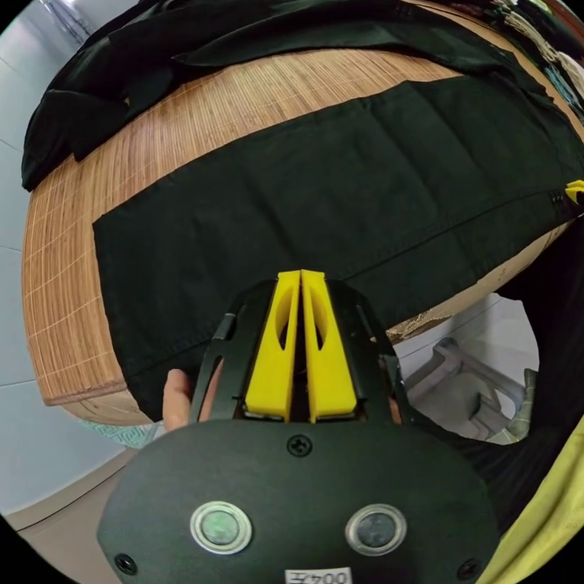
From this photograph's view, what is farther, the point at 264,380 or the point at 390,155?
the point at 390,155

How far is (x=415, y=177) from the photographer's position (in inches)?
6.22

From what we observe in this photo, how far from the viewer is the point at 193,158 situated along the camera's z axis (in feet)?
0.629

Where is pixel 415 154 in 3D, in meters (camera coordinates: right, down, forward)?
(0.117, -0.130, 0.159)

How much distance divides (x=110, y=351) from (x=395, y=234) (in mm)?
310

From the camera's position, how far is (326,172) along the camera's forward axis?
0.170 metres

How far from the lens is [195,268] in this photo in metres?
0.178

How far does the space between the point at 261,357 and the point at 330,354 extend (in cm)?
2.5

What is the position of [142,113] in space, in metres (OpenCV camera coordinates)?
(-0.239, -0.271, 0.213)

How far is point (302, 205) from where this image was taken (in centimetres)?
17.1

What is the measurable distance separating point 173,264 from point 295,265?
11.3 centimetres

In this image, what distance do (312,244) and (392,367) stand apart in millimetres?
118

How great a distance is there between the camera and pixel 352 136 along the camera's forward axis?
6.63 inches

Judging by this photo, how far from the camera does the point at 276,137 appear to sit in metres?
0.180

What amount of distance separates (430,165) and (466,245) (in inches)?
3.28

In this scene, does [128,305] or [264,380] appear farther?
[128,305]

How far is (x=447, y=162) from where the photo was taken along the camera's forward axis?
0.153m

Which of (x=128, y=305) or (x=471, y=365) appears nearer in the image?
(x=128, y=305)

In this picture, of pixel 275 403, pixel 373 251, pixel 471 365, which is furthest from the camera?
pixel 471 365

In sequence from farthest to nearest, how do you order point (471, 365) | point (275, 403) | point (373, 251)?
point (471, 365)
point (373, 251)
point (275, 403)

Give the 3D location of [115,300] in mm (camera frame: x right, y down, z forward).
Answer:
(-190, 12, 187)

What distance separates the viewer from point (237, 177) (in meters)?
0.181

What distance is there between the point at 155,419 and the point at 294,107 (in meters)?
0.375
